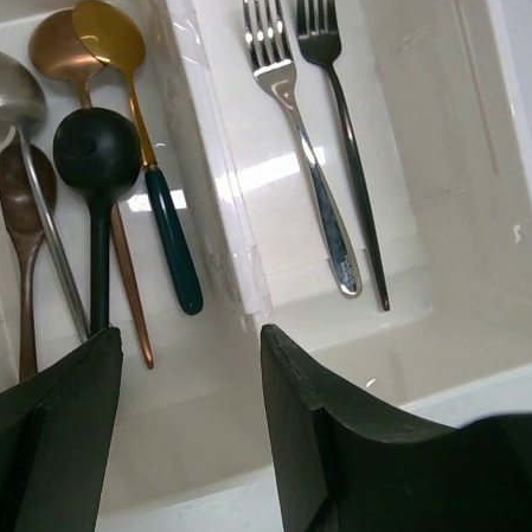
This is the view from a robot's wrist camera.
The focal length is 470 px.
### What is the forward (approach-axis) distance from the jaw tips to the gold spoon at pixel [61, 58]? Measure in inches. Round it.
7

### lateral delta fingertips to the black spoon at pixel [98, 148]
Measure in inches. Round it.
left: 2

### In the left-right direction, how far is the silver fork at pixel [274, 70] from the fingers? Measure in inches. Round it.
right: 2

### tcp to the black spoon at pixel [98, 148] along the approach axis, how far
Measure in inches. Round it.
5

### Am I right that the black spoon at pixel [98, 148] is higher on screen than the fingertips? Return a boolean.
True

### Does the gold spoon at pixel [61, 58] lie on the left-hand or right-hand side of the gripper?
left

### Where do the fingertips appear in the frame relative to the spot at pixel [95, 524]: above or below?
Above

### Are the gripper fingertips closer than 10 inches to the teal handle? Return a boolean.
True

